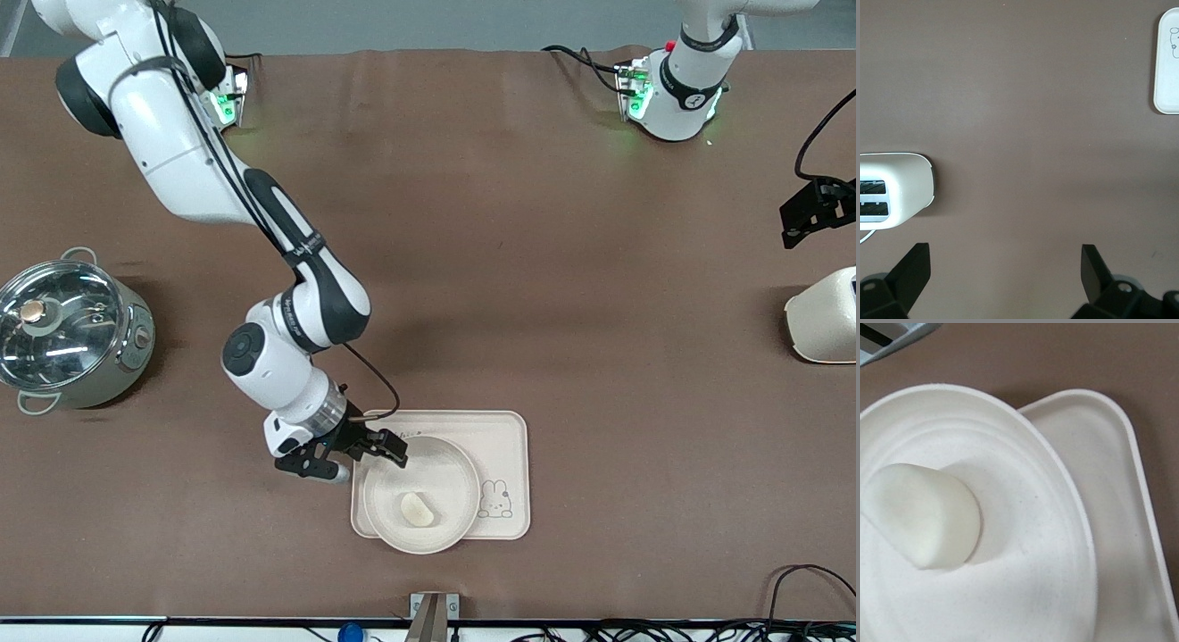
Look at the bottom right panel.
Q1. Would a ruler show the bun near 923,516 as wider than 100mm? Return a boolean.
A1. false

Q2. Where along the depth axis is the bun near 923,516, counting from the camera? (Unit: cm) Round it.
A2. roughly 19cm

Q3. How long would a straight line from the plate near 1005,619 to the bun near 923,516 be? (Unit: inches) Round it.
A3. roughly 3in

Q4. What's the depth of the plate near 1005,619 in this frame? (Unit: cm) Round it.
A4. roughly 23cm

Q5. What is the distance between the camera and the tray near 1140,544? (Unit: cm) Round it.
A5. roughly 19cm

